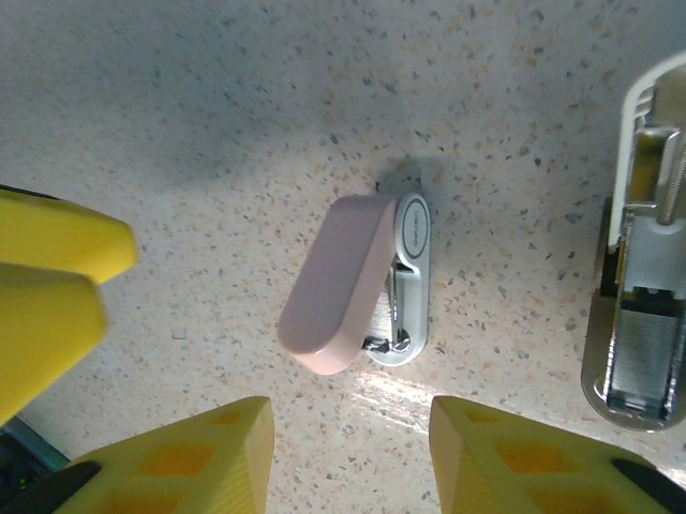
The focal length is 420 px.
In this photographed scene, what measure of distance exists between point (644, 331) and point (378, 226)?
7.8 cm

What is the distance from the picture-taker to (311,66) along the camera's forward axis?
0.598 ft

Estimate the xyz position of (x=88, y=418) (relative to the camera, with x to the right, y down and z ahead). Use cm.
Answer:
(-20.1, 12.3, 32.5)

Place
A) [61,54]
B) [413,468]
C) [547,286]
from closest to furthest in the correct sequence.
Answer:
[547,286], [413,468], [61,54]

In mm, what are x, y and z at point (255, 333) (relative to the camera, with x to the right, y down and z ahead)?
(-45, 37, 214)

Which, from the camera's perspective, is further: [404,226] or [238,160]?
[238,160]

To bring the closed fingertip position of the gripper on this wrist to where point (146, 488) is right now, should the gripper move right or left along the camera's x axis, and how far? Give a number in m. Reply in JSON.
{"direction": "left", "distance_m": 0.029}

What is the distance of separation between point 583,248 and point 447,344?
0.188 ft

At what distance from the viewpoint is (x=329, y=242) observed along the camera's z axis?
5.48 inches

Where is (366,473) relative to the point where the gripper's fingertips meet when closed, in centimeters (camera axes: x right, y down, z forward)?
(0.8, 5.8, 9.0)

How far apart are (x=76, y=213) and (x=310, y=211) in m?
0.089

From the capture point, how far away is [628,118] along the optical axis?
0.072 metres

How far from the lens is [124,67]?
0.261 m

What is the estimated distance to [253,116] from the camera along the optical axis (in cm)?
20.4

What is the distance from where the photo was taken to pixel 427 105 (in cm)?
15.5

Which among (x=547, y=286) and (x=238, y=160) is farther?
(x=238, y=160)

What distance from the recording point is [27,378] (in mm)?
77

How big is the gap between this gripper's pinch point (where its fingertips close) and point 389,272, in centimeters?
6.3

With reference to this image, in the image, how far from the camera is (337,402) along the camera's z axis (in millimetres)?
189

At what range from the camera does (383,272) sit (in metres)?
0.137

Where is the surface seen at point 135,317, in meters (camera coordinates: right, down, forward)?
(-0.138, 0.037, 0.276)

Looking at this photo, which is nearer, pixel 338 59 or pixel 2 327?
pixel 2 327

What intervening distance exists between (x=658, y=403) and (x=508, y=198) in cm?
7.2

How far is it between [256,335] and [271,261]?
0.040 metres

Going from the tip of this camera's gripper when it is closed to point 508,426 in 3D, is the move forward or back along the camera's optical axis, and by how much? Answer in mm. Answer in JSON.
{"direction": "back", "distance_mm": 20}

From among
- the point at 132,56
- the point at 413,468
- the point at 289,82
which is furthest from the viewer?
the point at 132,56
